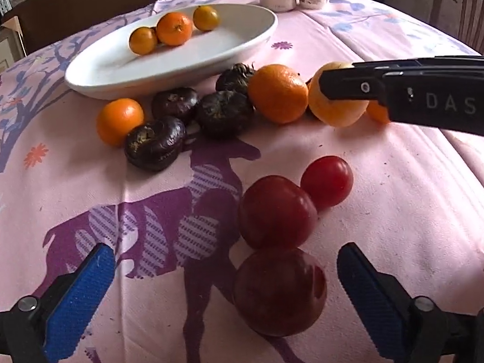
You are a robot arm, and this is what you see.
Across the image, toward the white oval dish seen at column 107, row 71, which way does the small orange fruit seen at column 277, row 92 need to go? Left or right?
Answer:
left
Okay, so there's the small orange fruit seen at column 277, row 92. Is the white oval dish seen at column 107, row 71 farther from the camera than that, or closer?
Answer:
farther
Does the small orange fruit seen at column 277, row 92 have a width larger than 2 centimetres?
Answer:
yes
